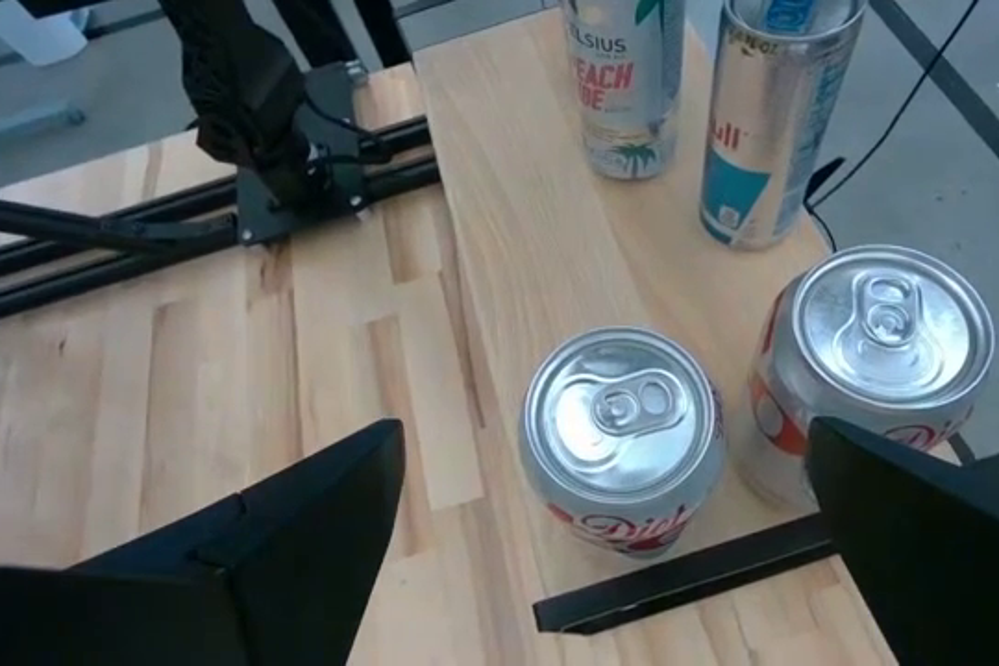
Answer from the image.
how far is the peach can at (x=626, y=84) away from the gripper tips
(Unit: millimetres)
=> ~235 mm
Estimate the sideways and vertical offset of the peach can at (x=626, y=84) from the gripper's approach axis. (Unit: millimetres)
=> right 25 mm; up 69 mm
